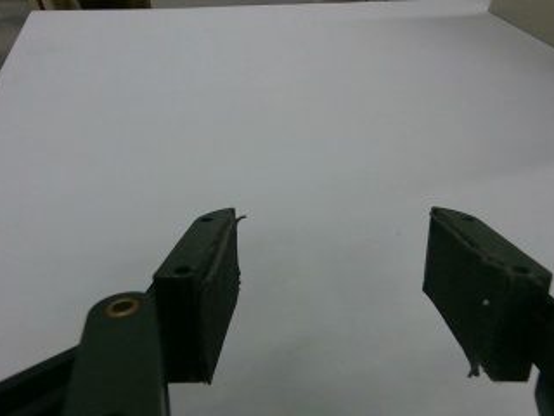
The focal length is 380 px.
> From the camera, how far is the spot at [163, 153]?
20.5 cm
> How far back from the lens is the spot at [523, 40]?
33.3 cm
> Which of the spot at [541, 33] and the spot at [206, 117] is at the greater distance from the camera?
the spot at [541, 33]
